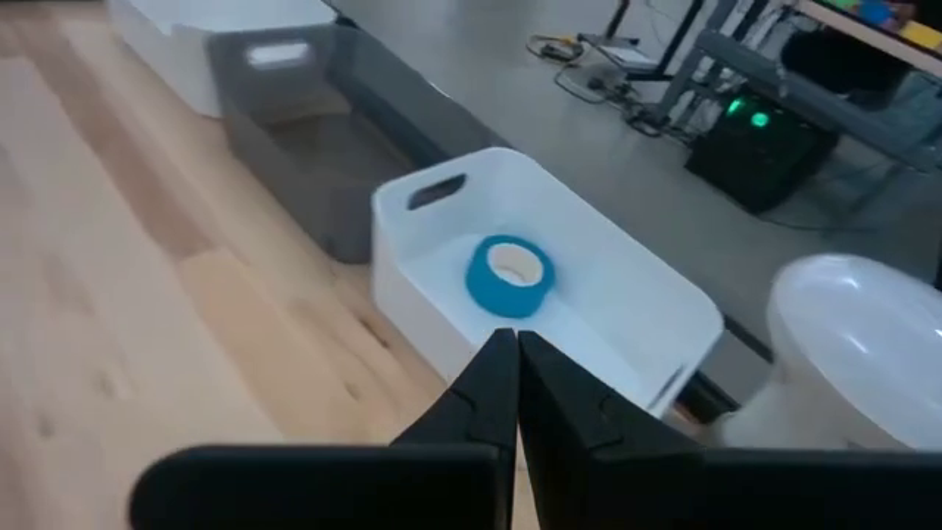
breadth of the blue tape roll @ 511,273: 5.8 cm
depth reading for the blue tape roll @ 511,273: 35.3 cm
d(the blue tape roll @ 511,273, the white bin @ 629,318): 8.9 cm
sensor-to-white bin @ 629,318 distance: 33.9 cm
